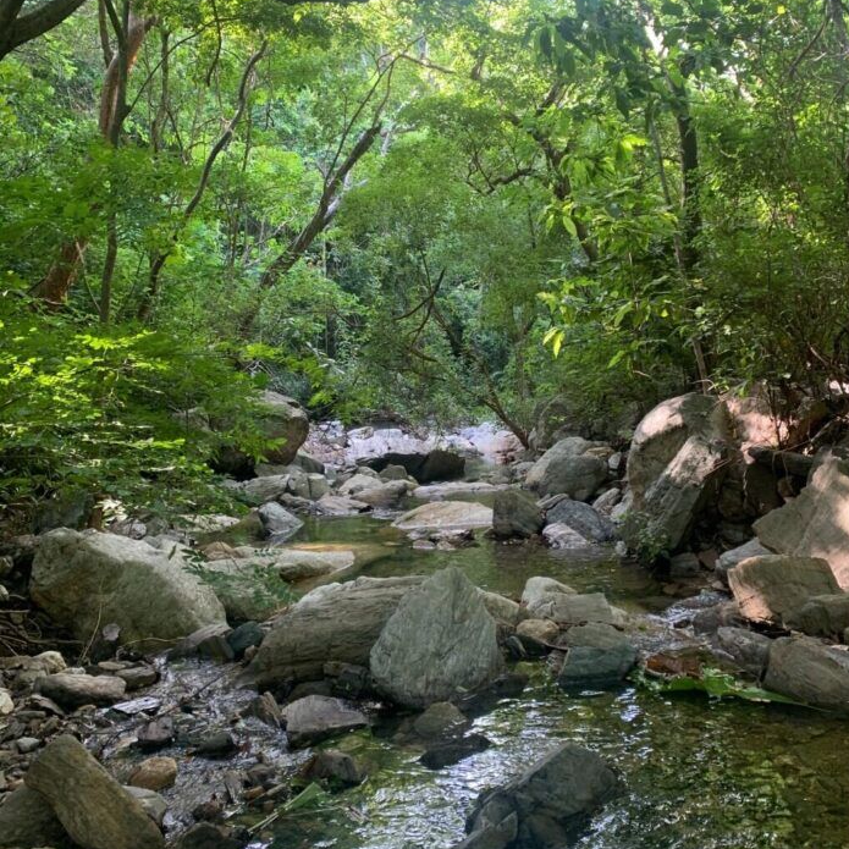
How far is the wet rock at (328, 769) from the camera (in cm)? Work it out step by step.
Opposite edges: (305, 763), (365, 776)
True span ~ 29.8 cm
Apparent span = sqrt((365 - 305)**2 + (776 - 763)**2) = 61 px
Focal length ~ 800 px
Depth = focal length * true span / apparent span = 800 * 29.8 / 61 = 390.8 cm
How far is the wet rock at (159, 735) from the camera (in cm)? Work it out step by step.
Opposite edges: (137, 735), (176, 735)
True span ~ 20.6 cm
Apparent span = 176 - 137 = 39 px
Depth = focal length * true span / apparent span = 800 * 20.6 / 39 = 422.6 cm
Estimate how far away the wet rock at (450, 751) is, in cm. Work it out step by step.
Opposite edges: (420, 762), (489, 739)
True span ~ 37.3 cm
Apparent span = sqrt((489 - 420)**2 + (762 - 739)**2) = 73 px
Depth = focal length * true span / apparent span = 800 * 37.3 / 73 = 408.8 cm
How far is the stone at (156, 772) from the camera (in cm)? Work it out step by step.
Opposite edges: (130, 774), (177, 774)
True span ~ 22.5 cm
Apparent span = 177 - 130 = 47 px
Depth = focal length * true span / apparent span = 800 * 22.5 / 47 = 383.0 cm
